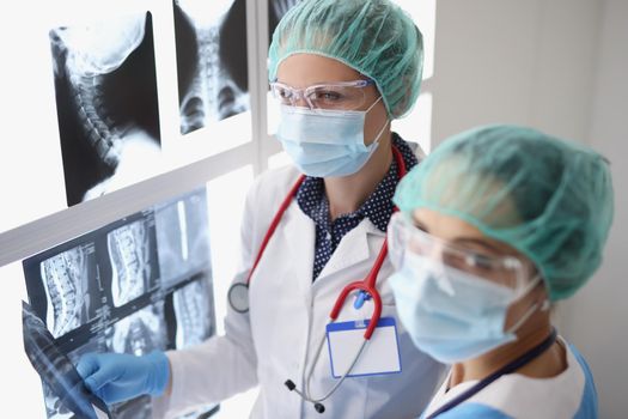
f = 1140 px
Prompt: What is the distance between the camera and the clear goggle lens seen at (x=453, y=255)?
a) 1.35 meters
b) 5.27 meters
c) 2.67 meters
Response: a)

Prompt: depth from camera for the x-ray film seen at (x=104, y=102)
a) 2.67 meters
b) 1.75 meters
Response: b)

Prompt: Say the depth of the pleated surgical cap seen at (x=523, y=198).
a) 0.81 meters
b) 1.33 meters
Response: b)

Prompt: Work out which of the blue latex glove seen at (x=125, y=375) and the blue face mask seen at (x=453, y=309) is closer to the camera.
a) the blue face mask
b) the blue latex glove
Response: a)

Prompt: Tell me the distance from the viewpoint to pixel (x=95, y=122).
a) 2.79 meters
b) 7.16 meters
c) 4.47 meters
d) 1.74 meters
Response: d)

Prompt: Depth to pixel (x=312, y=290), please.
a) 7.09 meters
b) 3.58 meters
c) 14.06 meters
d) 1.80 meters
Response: d)

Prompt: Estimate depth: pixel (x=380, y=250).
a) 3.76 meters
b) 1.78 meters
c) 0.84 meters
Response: b)

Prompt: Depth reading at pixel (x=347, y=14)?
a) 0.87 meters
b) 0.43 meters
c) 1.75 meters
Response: c)

